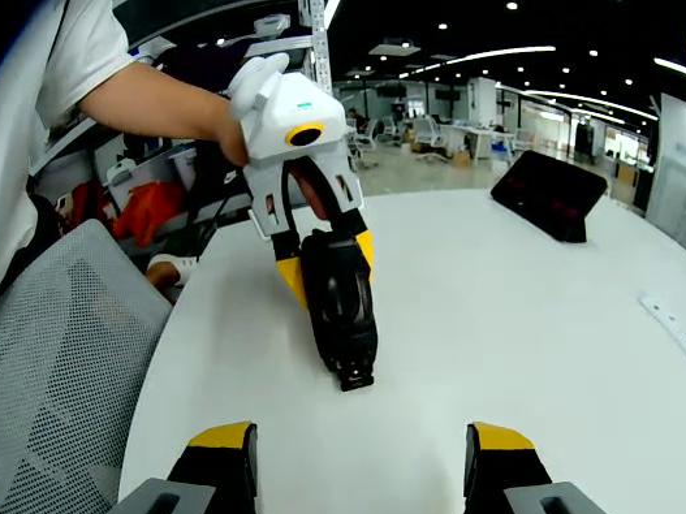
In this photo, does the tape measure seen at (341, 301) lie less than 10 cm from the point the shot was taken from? No
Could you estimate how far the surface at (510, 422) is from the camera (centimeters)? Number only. 13.3
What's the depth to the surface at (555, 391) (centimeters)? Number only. 14.2
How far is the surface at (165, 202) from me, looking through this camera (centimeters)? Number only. 95.1
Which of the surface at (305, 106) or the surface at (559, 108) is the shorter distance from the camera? surface at (305, 106)
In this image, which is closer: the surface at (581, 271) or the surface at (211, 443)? surface at (211, 443)
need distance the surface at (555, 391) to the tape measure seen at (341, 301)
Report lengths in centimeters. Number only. 17.6
